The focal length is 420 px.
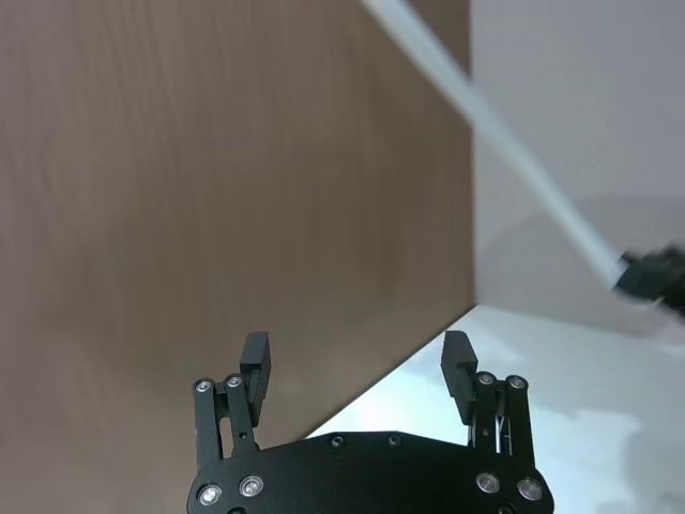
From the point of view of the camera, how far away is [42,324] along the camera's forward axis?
0.312 metres

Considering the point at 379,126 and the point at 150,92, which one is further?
the point at 379,126

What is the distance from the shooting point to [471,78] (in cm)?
73.4

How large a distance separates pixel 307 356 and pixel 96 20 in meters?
0.395

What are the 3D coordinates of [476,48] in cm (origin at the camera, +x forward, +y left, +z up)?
(71.4, -23.1, 35.9)

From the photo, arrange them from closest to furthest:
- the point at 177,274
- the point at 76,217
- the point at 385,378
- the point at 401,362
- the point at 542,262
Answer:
1. the point at 76,217
2. the point at 177,274
3. the point at 385,378
4. the point at 401,362
5. the point at 542,262

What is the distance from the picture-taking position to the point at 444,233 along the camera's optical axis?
2.437 ft

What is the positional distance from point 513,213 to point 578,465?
44.2 centimetres

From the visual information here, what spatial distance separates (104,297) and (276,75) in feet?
0.899

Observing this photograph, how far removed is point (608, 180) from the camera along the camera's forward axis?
65.2cm

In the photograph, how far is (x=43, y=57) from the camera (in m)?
0.290

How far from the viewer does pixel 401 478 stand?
4.90 inches

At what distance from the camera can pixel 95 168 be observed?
0.324 meters

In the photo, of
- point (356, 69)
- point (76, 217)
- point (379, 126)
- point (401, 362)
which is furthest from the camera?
point (401, 362)

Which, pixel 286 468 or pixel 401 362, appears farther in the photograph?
pixel 401 362

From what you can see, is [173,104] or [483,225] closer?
[173,104]

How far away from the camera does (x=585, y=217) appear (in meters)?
0.693

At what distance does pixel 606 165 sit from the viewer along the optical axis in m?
0.648

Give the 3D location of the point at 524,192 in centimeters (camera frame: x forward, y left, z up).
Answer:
(74.2, -32.5, 11.8)

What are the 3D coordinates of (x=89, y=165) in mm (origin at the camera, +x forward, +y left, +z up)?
(321, 194, 72)

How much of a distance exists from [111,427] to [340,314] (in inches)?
11.55

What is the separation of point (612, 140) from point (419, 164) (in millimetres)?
293

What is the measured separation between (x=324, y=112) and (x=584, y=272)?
1.734ft
